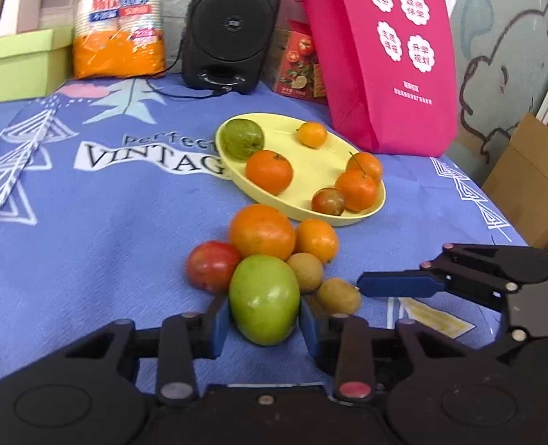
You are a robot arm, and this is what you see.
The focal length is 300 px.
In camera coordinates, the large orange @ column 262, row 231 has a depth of 7 in.
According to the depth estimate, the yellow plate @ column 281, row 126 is 14 in from the camera.
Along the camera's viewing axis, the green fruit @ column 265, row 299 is 5 in out.
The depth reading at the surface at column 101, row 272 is 6 in.
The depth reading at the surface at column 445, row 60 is 18 in.
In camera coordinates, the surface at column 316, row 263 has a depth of 7 in.
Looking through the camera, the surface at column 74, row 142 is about 9 in away.
